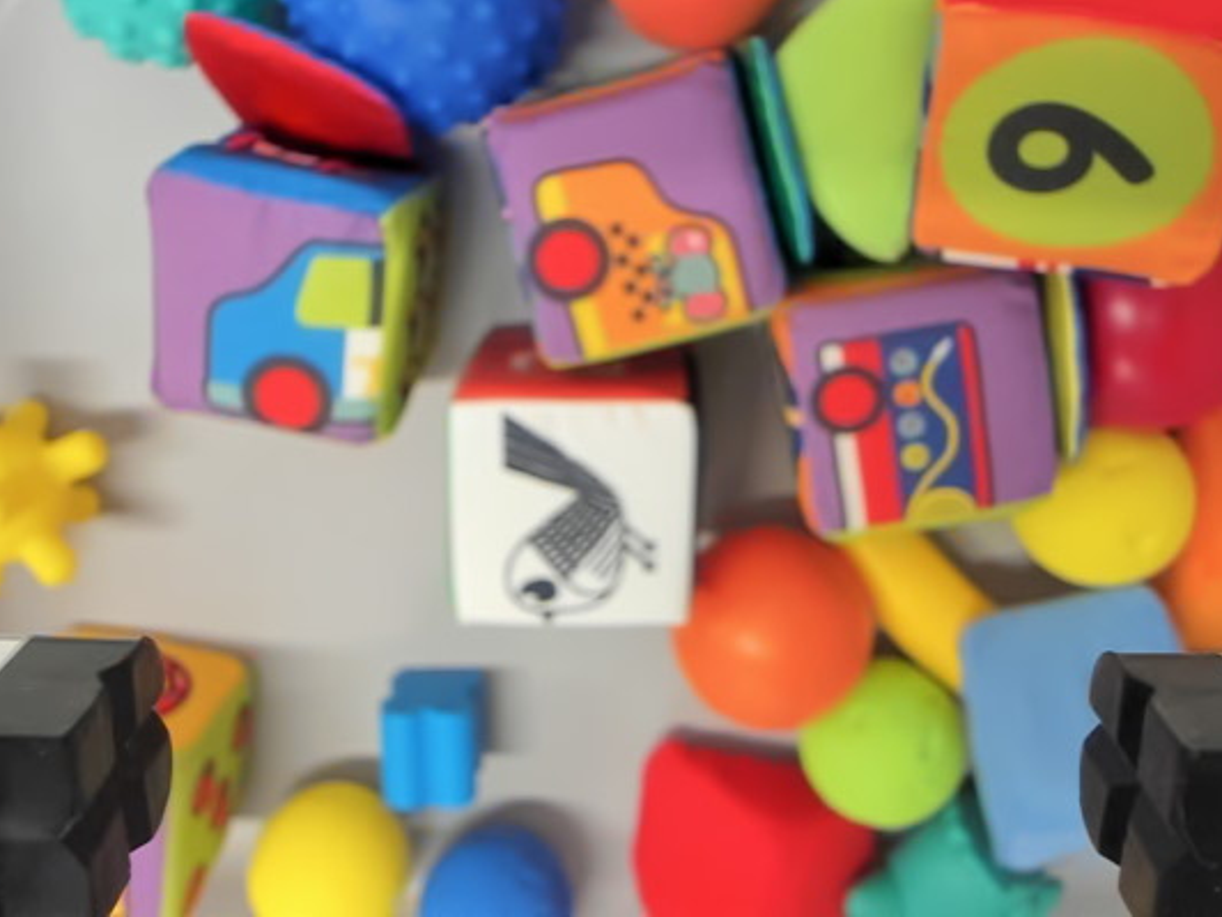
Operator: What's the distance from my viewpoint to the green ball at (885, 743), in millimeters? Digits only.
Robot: 416
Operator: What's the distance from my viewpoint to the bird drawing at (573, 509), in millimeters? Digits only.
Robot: 367
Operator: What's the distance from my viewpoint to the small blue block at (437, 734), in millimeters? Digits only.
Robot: 438
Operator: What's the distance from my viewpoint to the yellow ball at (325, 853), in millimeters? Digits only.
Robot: 437
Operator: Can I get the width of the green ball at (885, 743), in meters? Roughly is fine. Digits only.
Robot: 0.06
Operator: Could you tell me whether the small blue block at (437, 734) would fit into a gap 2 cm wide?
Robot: no
